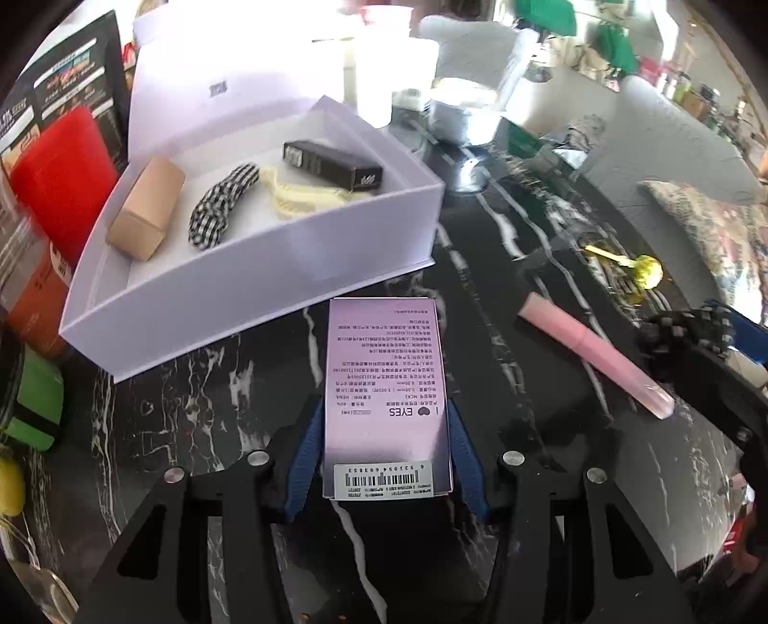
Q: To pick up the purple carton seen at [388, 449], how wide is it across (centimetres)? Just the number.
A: 5
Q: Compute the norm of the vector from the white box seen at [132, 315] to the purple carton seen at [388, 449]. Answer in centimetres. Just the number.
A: 13
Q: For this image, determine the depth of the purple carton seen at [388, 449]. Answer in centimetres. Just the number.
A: 10
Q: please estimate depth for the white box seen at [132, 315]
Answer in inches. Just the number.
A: 4
